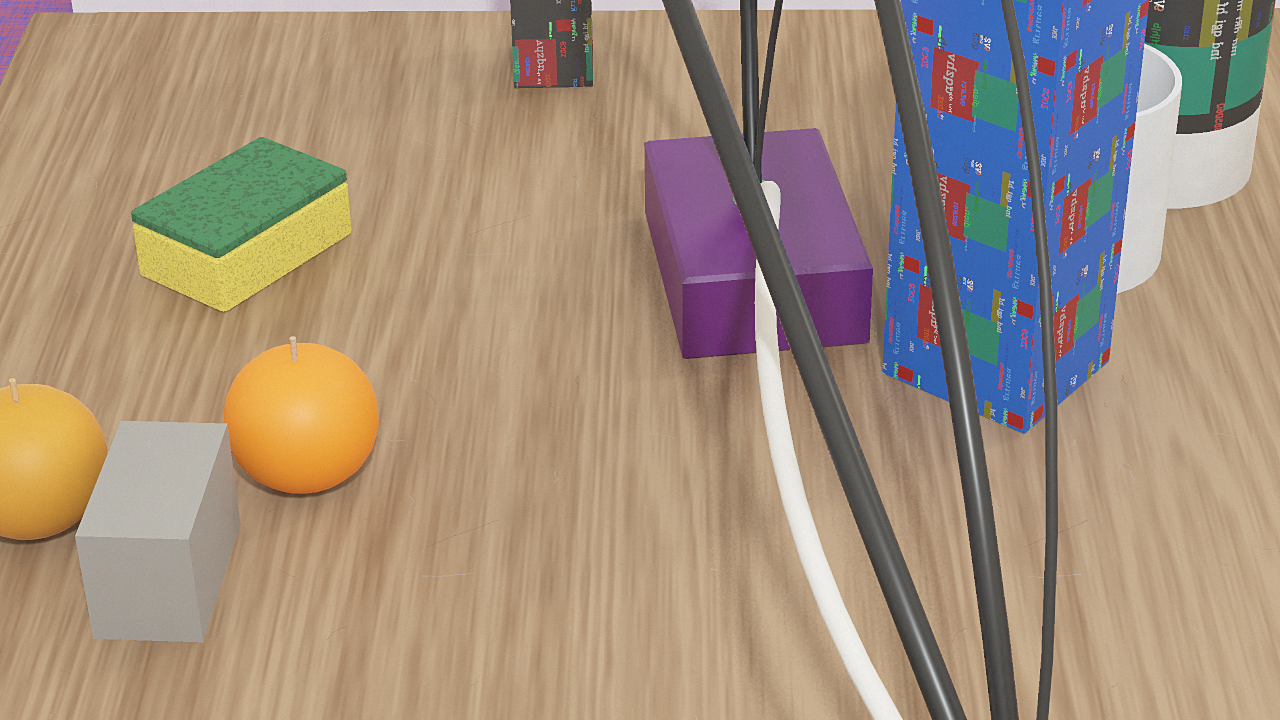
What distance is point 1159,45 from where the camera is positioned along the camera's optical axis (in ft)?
3.755

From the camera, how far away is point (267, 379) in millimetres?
988

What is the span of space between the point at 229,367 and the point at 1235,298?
44.4 cm

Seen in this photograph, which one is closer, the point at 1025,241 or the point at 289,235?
the point at 1025,241

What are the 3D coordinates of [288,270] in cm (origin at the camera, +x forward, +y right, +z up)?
(115.0, -16.0, 4.1)

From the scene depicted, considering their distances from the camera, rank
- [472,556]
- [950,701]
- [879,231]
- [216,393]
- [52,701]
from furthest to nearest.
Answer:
[879,231]
[216,393]
[472,556]
[52,701]
[950,701]

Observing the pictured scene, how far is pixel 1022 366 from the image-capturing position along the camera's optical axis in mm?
1026

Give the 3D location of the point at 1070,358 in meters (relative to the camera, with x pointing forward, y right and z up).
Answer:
(1.052, 0.179, 0.001)

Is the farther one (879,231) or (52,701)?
(879,231)

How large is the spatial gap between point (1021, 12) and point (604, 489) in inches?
9.85

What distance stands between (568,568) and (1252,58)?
41.9cm

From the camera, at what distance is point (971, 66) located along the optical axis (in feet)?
3.193

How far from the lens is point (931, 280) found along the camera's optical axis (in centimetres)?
71.5

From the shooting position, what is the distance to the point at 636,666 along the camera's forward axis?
3.045 feet

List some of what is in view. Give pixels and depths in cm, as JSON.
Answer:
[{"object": "block", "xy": [159, 531], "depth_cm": 91.9}]

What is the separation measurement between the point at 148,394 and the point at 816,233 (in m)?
0.294

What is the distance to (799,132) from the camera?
3.838 feet

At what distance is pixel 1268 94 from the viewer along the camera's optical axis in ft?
4.201
